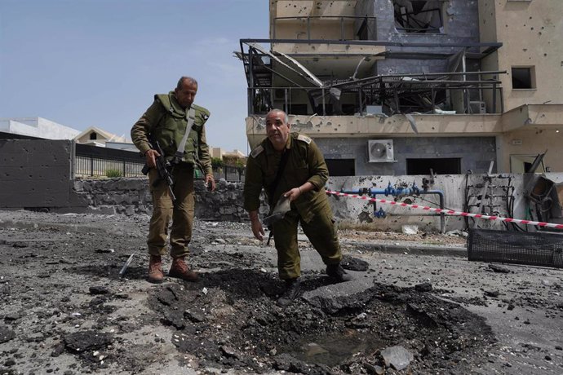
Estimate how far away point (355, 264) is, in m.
4.742
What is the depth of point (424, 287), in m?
3.793
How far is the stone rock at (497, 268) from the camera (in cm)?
539.1
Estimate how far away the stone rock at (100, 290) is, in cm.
300.6
